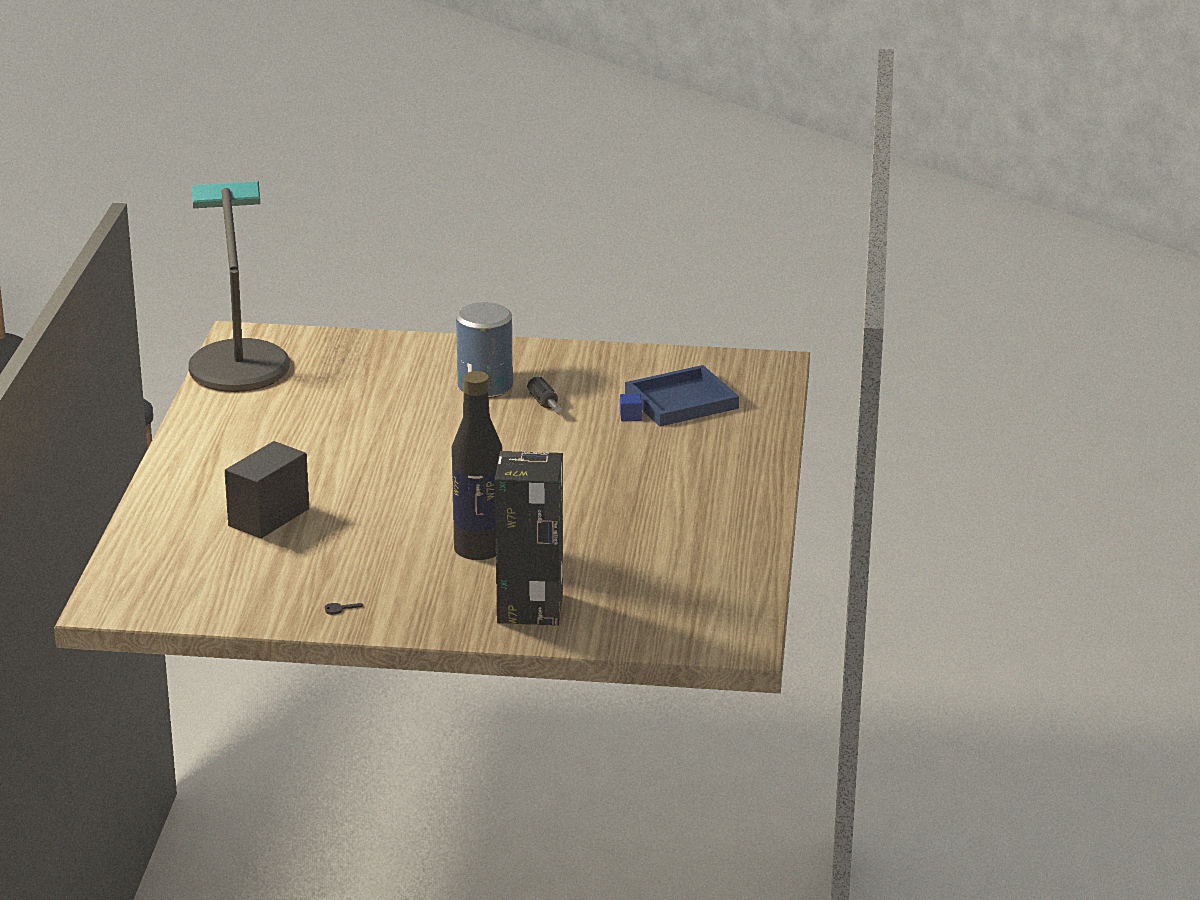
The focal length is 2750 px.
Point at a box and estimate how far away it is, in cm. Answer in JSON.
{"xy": [267, 489], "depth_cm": 330.8}
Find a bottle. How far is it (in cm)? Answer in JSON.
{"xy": [475, 472], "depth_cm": 322.8}
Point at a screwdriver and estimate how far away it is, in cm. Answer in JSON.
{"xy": [544, 394], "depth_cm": 361.3}
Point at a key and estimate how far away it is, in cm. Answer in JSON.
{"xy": [339, 607], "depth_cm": 318.4}
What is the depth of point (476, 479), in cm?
323.2
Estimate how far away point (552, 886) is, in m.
4.074
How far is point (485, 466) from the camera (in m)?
3.226
